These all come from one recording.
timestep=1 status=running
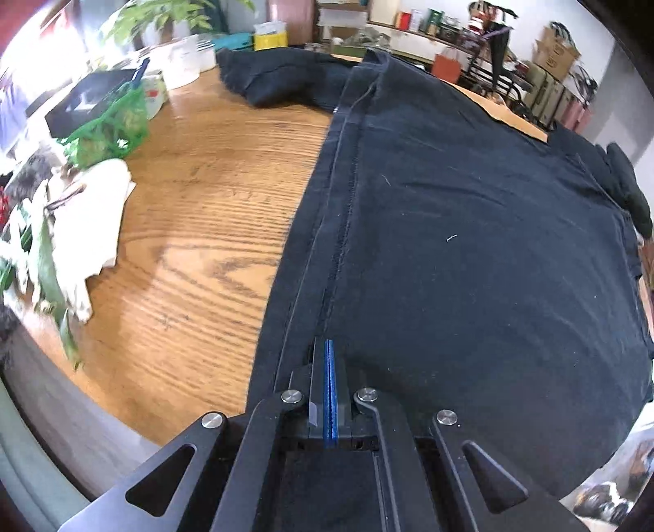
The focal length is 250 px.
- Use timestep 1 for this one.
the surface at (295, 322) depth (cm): 16.1
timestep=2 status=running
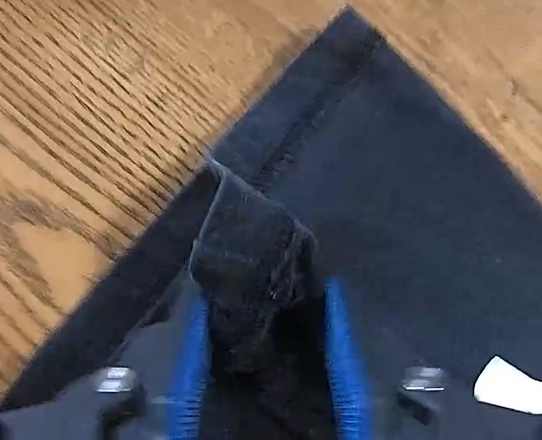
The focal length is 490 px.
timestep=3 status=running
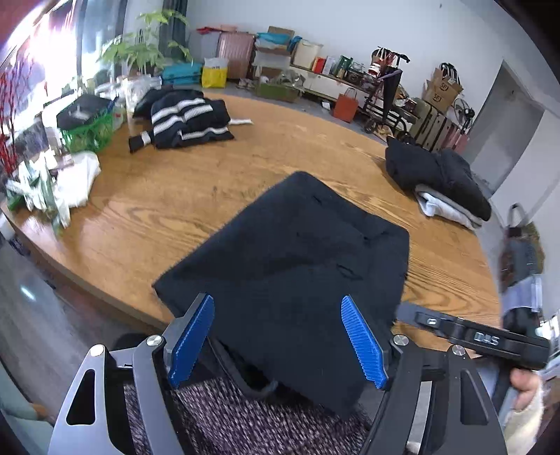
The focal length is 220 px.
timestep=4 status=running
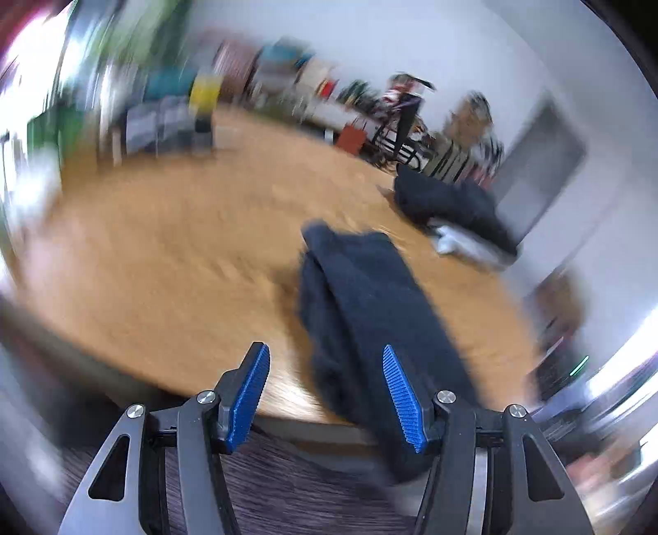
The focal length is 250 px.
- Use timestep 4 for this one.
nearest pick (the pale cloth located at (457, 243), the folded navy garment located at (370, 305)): folded navy garment
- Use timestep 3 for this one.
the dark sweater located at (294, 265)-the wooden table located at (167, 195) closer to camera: dark sweater
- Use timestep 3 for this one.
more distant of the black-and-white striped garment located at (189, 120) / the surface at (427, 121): surface at (427, 121)
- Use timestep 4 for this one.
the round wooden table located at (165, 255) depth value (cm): 21.2
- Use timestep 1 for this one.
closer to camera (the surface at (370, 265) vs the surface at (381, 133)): surface at (370, 265)
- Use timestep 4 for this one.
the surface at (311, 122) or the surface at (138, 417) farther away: surface at (311, 122)
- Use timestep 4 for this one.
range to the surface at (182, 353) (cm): 16.7
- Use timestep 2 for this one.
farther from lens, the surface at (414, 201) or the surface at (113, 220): surface at (414, 201)
